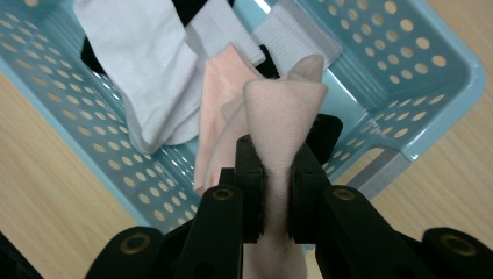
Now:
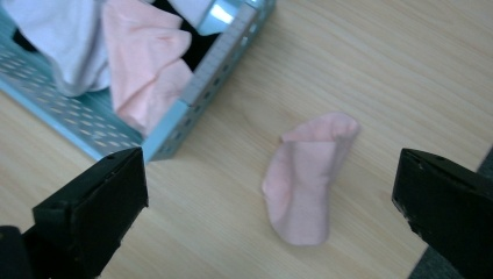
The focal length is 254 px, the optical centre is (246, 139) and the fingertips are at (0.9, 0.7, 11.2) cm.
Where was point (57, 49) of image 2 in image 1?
[134, 87]
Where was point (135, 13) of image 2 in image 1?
[241, 81]
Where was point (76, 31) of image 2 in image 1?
[164, 81]
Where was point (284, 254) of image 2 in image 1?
out of view
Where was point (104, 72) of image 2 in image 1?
[183, 126]
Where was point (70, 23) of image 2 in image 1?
[157, 64]
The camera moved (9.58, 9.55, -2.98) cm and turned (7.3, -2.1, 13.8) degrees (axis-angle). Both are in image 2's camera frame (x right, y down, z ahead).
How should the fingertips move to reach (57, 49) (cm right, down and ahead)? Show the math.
In image 1: (134, 87)
Lens distortion: small
Without the rotation = (134, 87) rotated by (-7.3, 2.1, -13.8) degrees = (141, 146)
Disparity in y = 146 - 49 = 97 px
Pixels from centre = 146 - 139 = 7 px
Depth = (focal length * move down - pixels from centre * move ahead) / disparity = (254 * 9.55 - 7 * (-2.98)) / 97 = (2425.7 - (-20.86)) / 97 = 2446.56 / 97 = 25.2 cm
Right of the camera ~ -18.9 cm
Down from the camera ~ -9.1 cm
From the fingertips = (right, down, depth) - fingertips = (-18.9, -9.1, 25.2) - (0.9, 0.7, 11.2) = (-19.8, -9.8, 14.0) cm
Between the fingers? no
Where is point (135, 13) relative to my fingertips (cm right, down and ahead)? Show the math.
In image 1: (241, 81)
Lens distortion: small
Without the rotation = (241, 81) rotated by (-7.3, 2.1, -13.8) degrees = (241, 116)
Disparity in x = 241 - 135 = 106 px
Pixels from centre = 241 - 246 = -5 px
Depth = (focal length * move right - pixels from centre * move ahead) / disparity = (254 * 9.58 - (-5) * (-2.98)) / 106 = (2433.32 - 14.9) / 106 = 2418.42 / 106 = 22.8 cm
Right of the camera = (x - centre x) * depth / focal length = (135 - 246) * 22.8 / 254 = -10.0 cm
Down from the camera = (y - centre y) * depth / focal length = (13 - 139) * 22.8 / 254 = -11.3 cm
From the fingertips = (right, down, depth) - fingertips = (-10.0, -11.3, 22.8) - (0.9, 0.7, 11.2) = (-10.9, -12.0, 11.6) cm
Between the fingers? no
